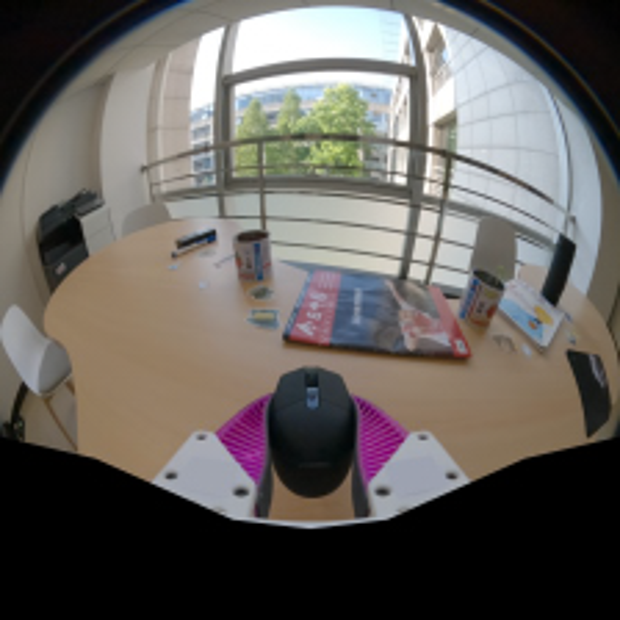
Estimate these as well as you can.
Prompt: Range to the black mouse at 311,427?
Response: 4.2 inches

Prompt: Tell me if the table at 139,347 is nearer to the camera than 7 inches. (Y/N)
Response: N

Prompt: How far into the scene is the magazine at 375,311, counting from the camera?
Response: 14.9 inches

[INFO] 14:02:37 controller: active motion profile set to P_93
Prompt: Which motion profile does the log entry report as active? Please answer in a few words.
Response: P_93

Prompt: distance from the magazine at 375,311 to the table at 139,347?
Response: 15.1 inches

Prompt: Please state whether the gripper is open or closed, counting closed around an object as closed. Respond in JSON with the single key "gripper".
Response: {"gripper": "closed"}

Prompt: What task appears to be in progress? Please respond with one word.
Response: Grasping

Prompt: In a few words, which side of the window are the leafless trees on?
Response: The trees have green leaves.

